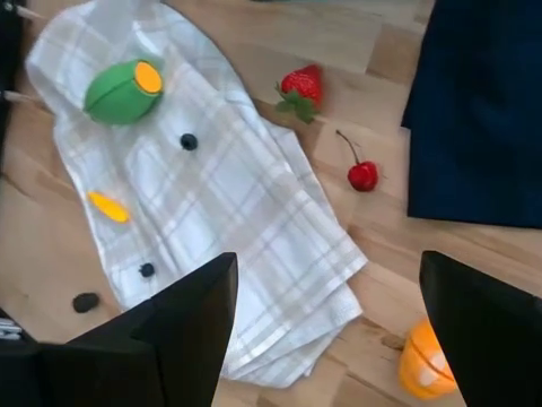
Q: To approach the dark navy cloth at (x=529, y=114), should a gripper at the image's centre head right or left in the picture?
A: right
Q: Compared with panning left, does panning the camera right carry less or more chance of the dark navy cloth at (x=529, y=114) blocking the middle of the view?
A: more
